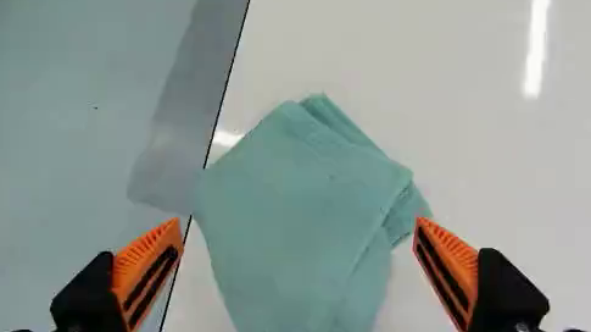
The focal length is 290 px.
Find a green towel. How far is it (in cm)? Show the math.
Location: (329, 210)
Edge pixels: (231, 150), (375, 311)
Size in pixels = √((375 − 231)² + (311 − 150)²) = 216 px
Actual size ≈ 17.9 cm
Depth = focal length × actual size ÷ size in pixels = 290 × 17.9 ÷ 216 = 24.0 cm
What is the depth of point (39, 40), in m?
1.291
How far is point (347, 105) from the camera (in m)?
0.294
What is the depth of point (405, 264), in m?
0.261
